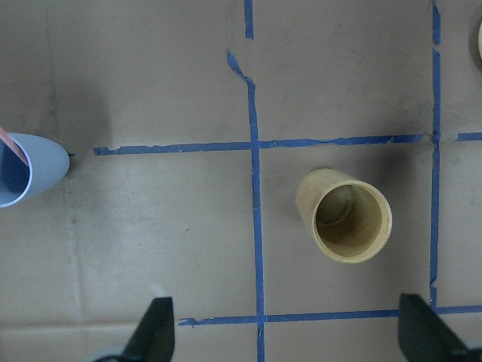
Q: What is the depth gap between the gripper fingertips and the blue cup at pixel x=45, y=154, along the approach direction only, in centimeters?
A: 26.2 centimeters
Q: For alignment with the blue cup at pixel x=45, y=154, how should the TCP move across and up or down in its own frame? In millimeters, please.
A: 252 millimeters left, 53 millimeters up
